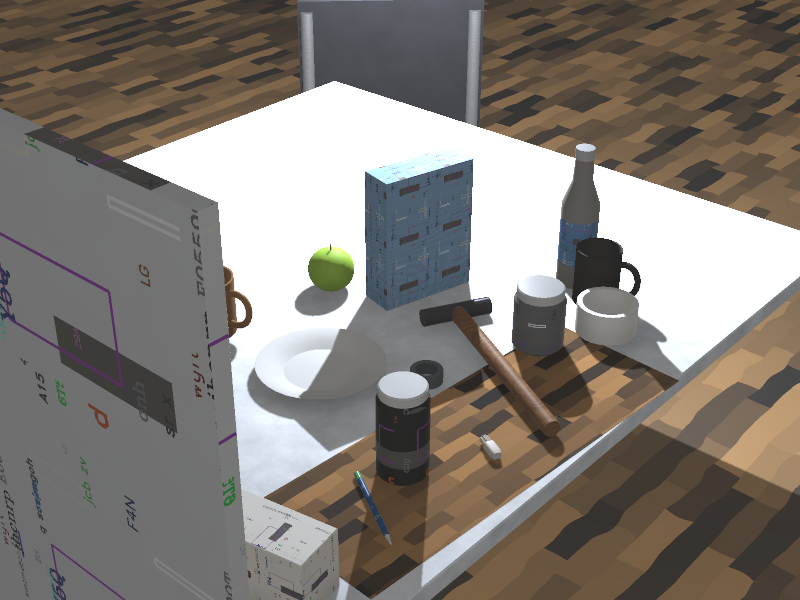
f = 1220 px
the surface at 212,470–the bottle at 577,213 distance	100 cm
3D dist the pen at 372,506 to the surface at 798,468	147 cm
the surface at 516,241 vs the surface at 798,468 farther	The surface at 798,468
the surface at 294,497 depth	150 cm
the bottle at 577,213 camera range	188 cm
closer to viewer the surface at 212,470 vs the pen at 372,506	The surface at 212,470
